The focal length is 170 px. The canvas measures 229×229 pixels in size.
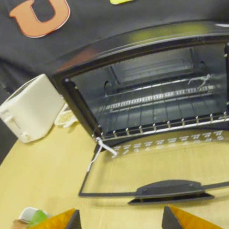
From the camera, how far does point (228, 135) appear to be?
0.878ft

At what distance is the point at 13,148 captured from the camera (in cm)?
55.5

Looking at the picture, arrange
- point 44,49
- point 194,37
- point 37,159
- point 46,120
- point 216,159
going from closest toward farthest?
1. point 194,37
2. point 216,159
3. point 37,159
4. point 46,120
5. point 44,49

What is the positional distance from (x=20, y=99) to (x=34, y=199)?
0.298 m

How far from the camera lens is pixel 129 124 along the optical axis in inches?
13.13

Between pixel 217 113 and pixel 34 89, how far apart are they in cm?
48.0

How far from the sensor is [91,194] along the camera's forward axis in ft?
0.751

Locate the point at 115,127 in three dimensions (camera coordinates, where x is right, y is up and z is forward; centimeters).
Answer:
(0.2, -2.8, 34.3)

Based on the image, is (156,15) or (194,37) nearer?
(194,37)

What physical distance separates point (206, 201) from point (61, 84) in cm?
29.9

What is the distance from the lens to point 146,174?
0.880 feet

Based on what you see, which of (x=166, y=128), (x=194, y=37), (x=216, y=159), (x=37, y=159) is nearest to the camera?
(x=194, y=37)

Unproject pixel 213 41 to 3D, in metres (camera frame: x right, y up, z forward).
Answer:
(0.130, 0.122, 0.186)

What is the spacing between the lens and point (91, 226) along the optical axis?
0.697 ft

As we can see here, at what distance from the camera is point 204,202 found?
0.606 feet

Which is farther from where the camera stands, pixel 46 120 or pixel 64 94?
pixel 46 120

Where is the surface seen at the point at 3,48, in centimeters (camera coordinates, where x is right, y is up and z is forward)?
(-57.5, 43.0, 69.7)

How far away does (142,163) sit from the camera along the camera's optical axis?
0.294 m

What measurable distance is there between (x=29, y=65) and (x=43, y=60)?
87 millimetres

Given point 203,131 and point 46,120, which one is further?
point 46,120

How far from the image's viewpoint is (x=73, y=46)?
707 millimetres

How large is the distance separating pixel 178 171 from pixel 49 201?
0.255 meters

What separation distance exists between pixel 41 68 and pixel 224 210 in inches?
34.83
